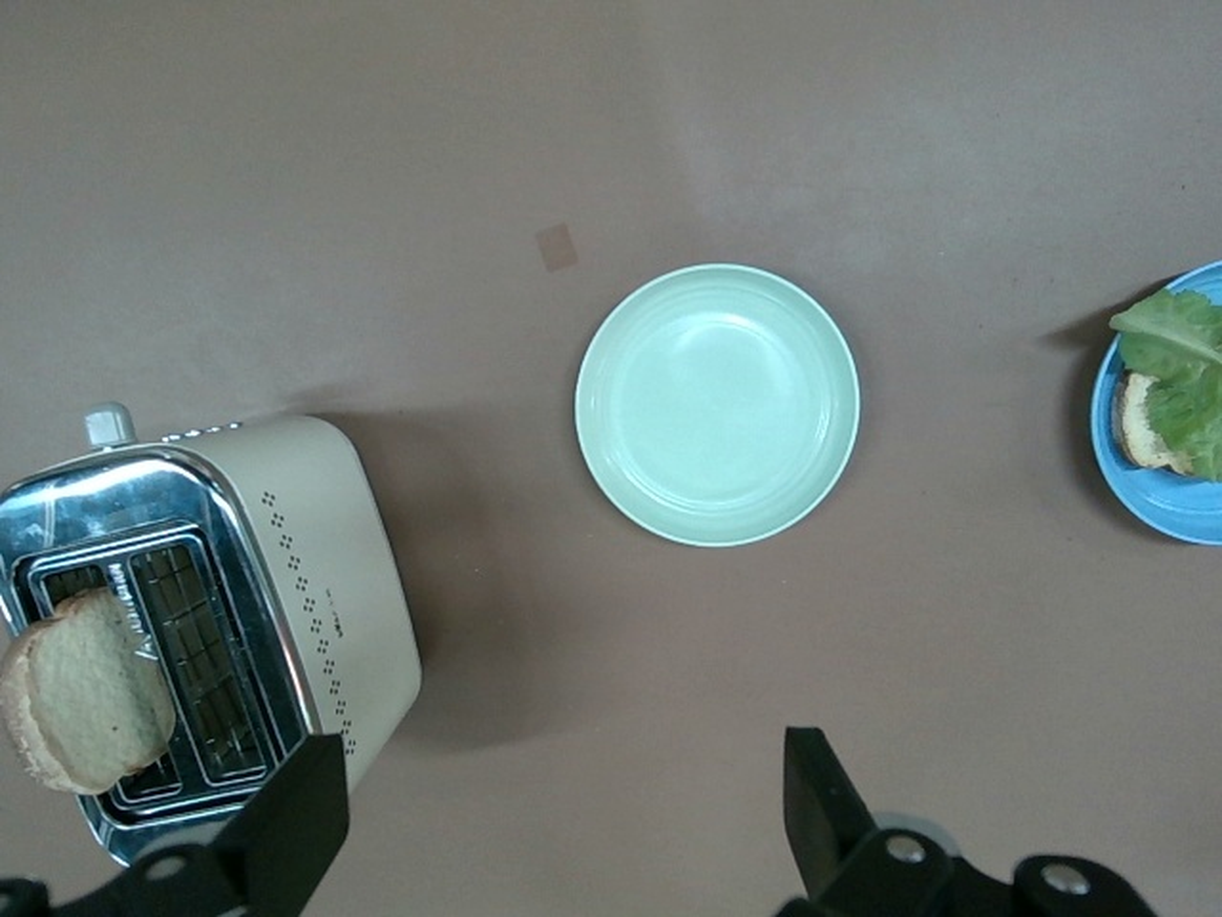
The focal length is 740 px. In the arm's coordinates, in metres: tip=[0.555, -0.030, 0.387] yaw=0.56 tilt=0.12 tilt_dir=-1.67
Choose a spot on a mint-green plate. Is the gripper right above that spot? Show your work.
Mint-green plate: at (716, 407)
Where the gripper would land: (641, 455)
Offset right in the picture ≈ 0.055 m
Offset up in the picture ≈ 0.034 m
Picture right, in the arm's axes = (cos(yaw), sin(yaw)) = (cos(0.56), sin(0.56)) = (0.847, 0.531)
Picture up, in the arm's axes = (-sin(yaw), cos(yaw)) = (-0.531, 0.847)
Move = offset right * picture right + offset up * picture up = 0.055 * (0.847, 0.531) + 0.034 * (-0.531, 0.847) = (0.029, 0.058) m
Goal = tip + move = (0.555, -0.030) + (0.029, 0.058) = (0.584, 0.028) m
Length of the move = sqrt(0.029^2 + 0.058^2) = 0.065 m
Lined up (within 0.02 m)? 0.065 >= 0.02, so no
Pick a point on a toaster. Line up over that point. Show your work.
Toaster: at (325, 591)
Where the gripper would land: (641, 455)
Offset right in the picture ≈ -0.189 m
Offset up in the picture ≈ -0.062 m
Picture right, in the arm's axes = (cos(yaw), sin(yaw)) = (cos(0.56), sin(0.56)) = (0.847, 0.531)
Picture up, in the arm's axes = (-sin(yaw), cos(yaw)) = (-0.531, 0.847)
Move = offset right * picture right + offset up * picture up = -0.189 * (0.847, 0.531) + (-0.062) * (-0.531, 0.847) = (-0.127, -0.153) m
Goal = tip + move = (0.555, -0.030) + (-0.127, -0.153) = (0.428, -0.183) m
Length of the move = sqrt((-0.127)^2 + (-0.153)^2) = 0.199 m
Lined up before moving (within 0.02 m)? 0.199 >= 0.02, so no
